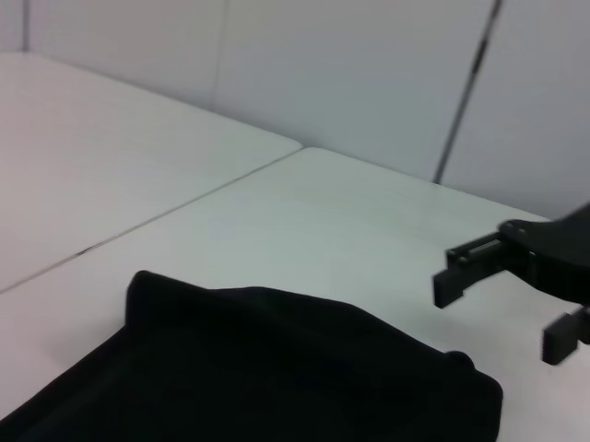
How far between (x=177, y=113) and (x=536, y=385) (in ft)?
2.161

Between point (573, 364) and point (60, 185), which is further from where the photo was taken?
point (60, 185)

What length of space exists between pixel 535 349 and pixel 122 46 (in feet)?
2.677

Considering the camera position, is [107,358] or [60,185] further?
[60,185]

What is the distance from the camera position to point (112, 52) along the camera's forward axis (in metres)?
0.985

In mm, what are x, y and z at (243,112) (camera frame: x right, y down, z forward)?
(-74, -183, 918)

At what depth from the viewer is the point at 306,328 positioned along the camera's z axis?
39.8 cm

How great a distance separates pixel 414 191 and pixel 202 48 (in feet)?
1.368

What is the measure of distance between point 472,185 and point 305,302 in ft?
1.580

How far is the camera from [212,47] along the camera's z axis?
0.905m

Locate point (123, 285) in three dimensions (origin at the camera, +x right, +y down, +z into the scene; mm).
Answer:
(-127, 47, 434)

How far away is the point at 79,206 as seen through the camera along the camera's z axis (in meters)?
0.538

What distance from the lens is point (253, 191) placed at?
660 mm

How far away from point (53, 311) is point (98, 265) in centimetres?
6.9

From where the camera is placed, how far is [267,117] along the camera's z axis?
903 millimetres

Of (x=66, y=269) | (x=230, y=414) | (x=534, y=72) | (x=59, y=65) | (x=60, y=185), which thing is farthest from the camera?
(x=59, y=65)

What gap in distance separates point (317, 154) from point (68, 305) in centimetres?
51.4

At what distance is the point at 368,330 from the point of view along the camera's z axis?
0.409m

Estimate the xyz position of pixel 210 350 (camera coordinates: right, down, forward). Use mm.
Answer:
(-52, 83, 371)

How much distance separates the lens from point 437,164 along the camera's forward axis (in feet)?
2.701

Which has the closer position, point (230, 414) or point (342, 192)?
point (230, 414)

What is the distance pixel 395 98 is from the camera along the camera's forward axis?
815mm

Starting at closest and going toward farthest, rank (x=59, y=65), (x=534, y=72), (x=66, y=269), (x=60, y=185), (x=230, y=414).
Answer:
1. (x=230, y=414)
2. (x=66, y=269)
3. (x=60, y=185)
4. (x=534, y=72)
5. (x=59, y=65)
